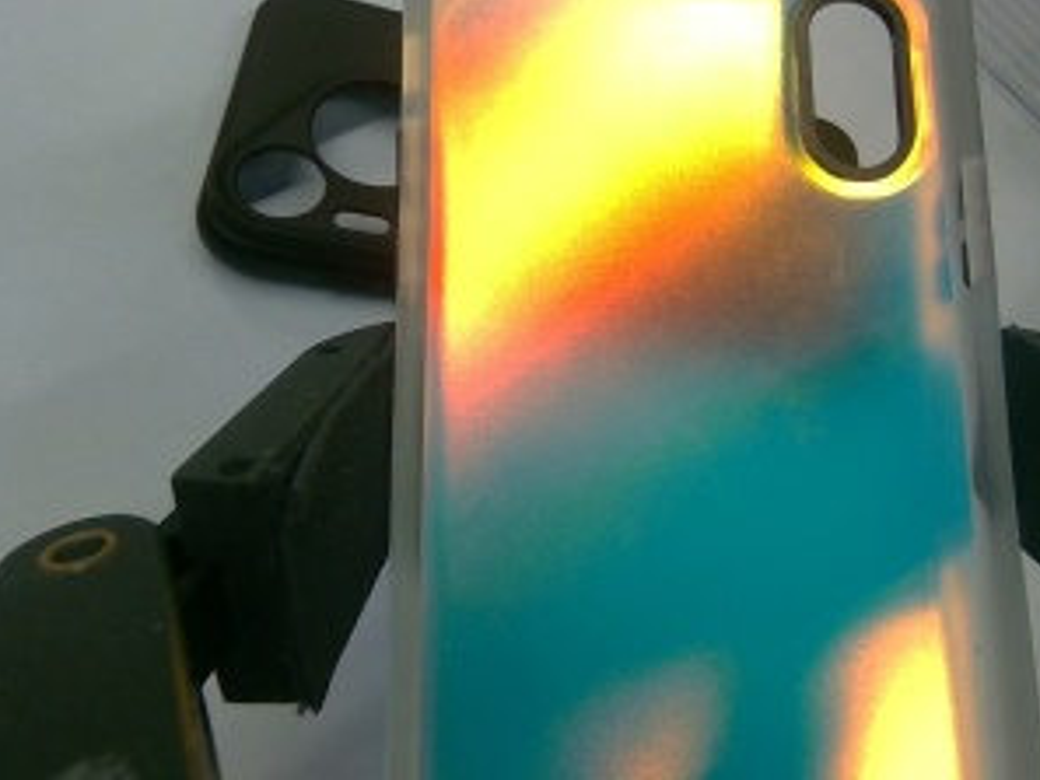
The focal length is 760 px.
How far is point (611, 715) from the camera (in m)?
0.08
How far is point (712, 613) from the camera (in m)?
0.08
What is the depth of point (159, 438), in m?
0.15
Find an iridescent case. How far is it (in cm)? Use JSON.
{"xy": [709, 561], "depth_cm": 8.0}
